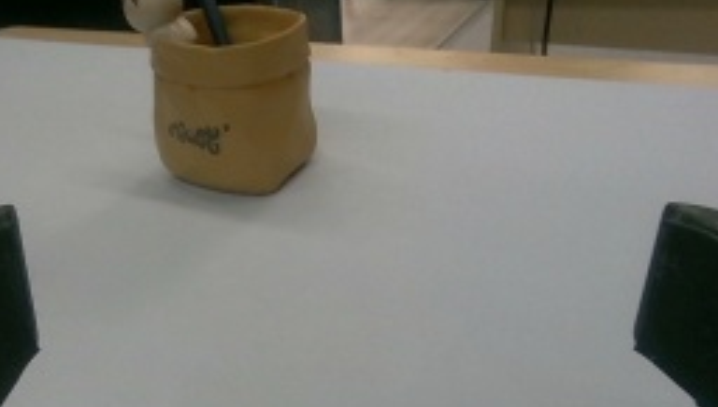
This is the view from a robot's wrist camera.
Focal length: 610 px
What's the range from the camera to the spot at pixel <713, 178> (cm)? 29.8
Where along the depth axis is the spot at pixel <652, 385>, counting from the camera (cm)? 19.1
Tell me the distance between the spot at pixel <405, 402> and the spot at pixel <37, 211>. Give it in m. 0.223
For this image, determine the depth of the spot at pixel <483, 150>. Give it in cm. 33.7
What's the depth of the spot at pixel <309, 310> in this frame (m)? 0.230
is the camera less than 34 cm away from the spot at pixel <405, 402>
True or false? True.
